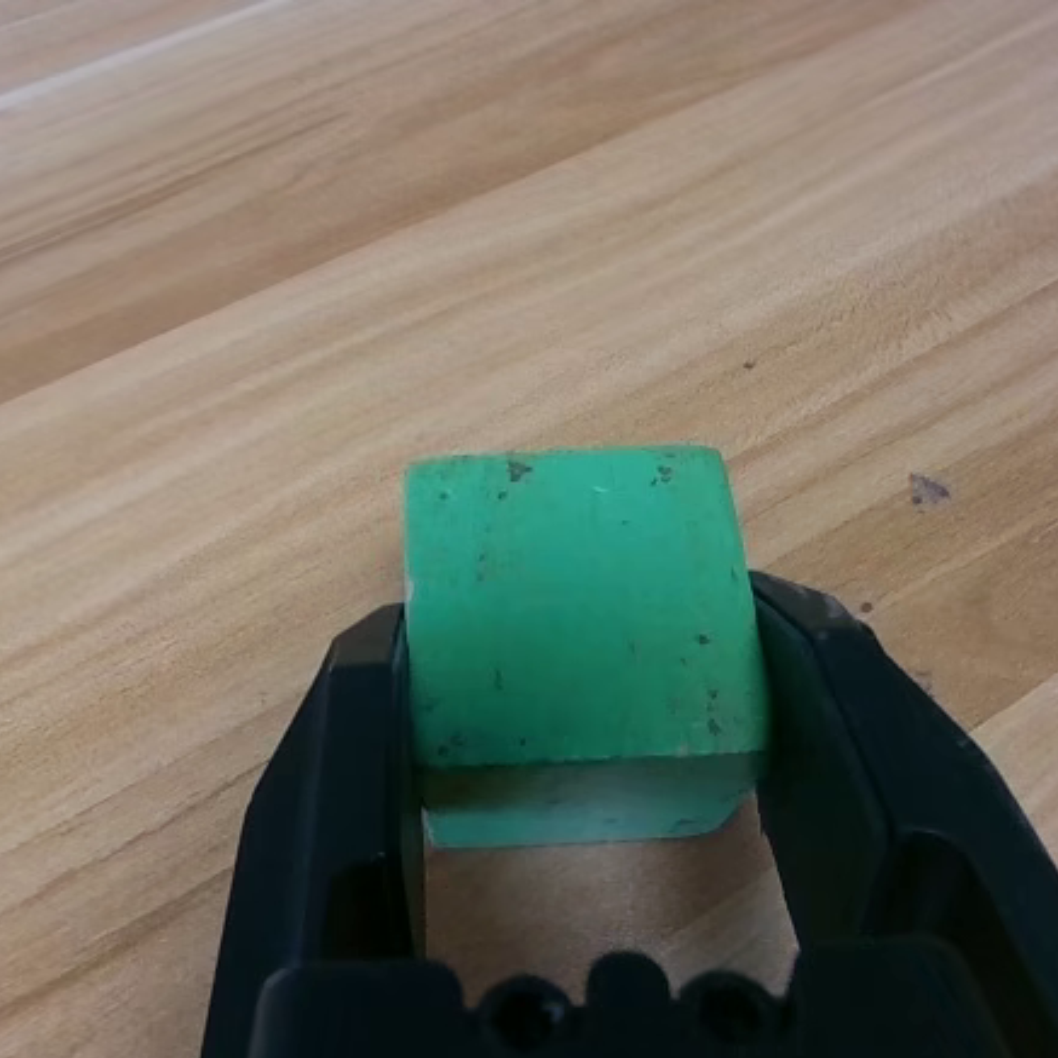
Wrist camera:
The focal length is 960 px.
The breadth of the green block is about 0.039 meters.
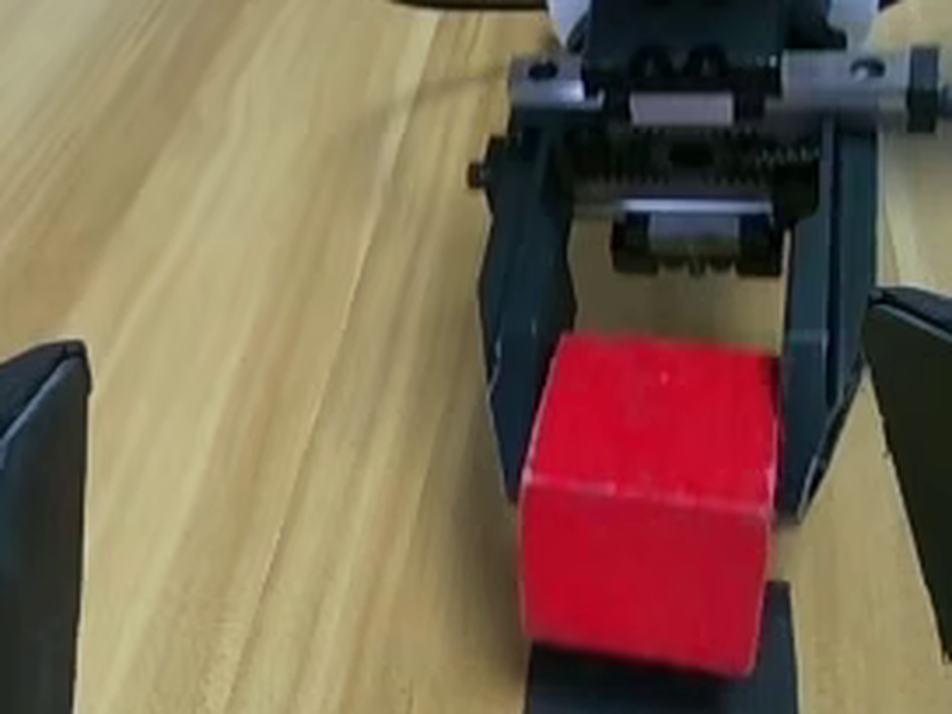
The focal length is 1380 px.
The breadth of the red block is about 0.040 meters.
